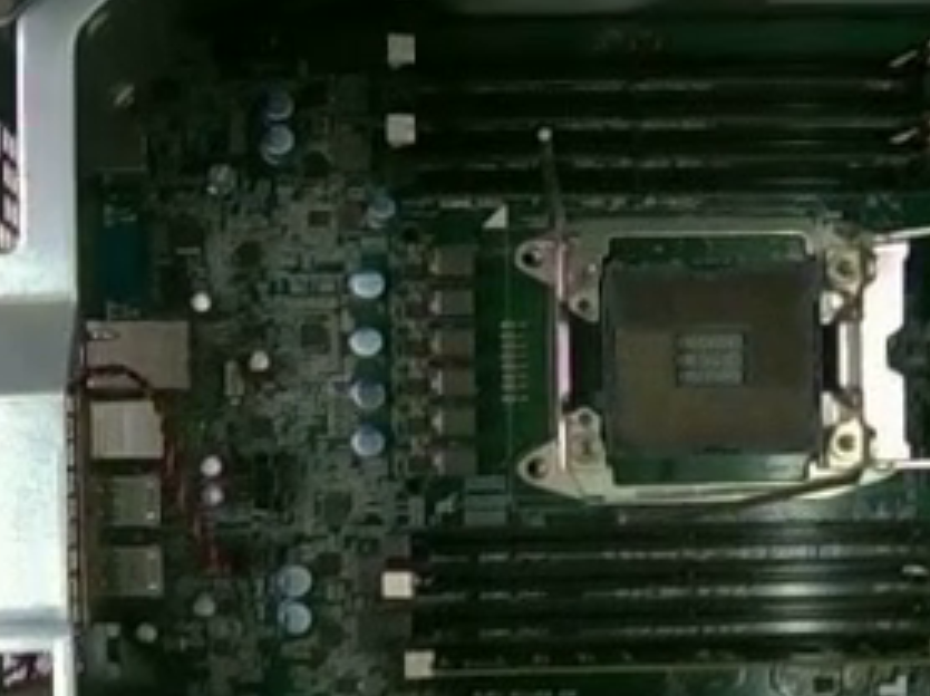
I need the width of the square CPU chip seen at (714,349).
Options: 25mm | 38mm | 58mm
58mm
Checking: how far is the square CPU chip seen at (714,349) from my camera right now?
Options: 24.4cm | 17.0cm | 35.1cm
35.1cm
